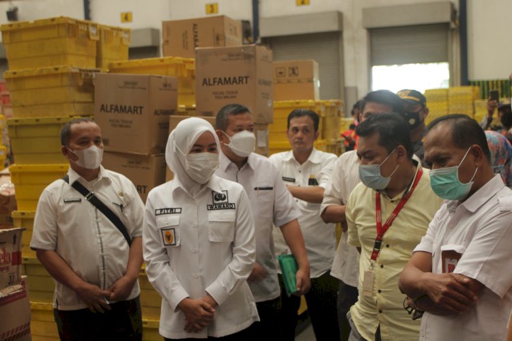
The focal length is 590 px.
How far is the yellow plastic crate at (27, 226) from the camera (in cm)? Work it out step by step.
Opposite edges: (25, 211), (25, 258)
Real size ≈ 33.9 cm
Size in the image = 258 - 211 = 47 px
Depth = focal length * real size / size in the image = 590 * 33.9 / 47 = 425.6 cm
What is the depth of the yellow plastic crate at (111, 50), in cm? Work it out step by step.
Opposite edges: (105, 25), (105, 70)
Real size ≈ 36.1 cm
Size in the image = 70 - 25 = 45 px
Depth = focal length * real size / size in the image = 590 * 36.1 / 45 = 473.3 cm
